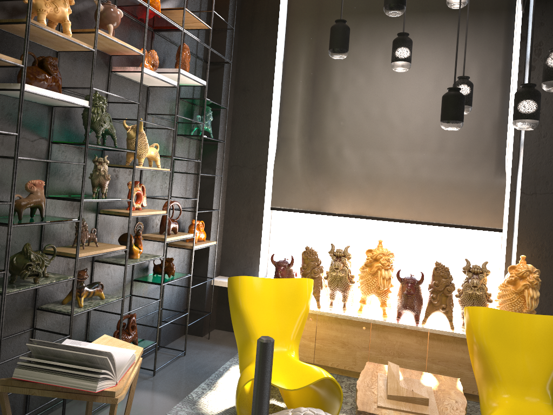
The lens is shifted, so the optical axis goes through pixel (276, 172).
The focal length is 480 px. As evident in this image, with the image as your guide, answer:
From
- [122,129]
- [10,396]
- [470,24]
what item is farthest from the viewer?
[470,24]

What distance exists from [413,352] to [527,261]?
48.2 inches

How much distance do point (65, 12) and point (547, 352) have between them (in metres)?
3.50

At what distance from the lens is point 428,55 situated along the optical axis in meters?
4.50

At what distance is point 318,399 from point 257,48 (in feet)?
11.1

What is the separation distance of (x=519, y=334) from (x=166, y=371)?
8.64ft

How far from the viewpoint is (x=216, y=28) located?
4838 millimetres

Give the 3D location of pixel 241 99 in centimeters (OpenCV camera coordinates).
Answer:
(-37, -77, 504)

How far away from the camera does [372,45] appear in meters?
4.65

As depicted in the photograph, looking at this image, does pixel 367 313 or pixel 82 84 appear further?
pixel 367 313

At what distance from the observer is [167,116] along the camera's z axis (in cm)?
418

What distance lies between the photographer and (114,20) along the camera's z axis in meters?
3.06

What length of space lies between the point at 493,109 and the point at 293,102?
1.88 m

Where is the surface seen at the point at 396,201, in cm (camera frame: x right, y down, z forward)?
(113, 27, 452)

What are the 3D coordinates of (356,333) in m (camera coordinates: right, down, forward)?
(0.66, 1.34, 3.99)

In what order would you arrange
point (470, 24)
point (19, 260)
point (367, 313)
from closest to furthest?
point (19, 260), point (367, 313), point (470, 24)

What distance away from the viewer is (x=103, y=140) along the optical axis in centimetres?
319

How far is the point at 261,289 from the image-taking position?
3504mm

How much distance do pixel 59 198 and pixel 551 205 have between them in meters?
3.73

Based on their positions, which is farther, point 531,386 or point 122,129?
point 122,129

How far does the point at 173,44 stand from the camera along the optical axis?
4188 mm

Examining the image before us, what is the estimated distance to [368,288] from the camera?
12.8ft

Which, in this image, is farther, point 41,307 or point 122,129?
point 122,129
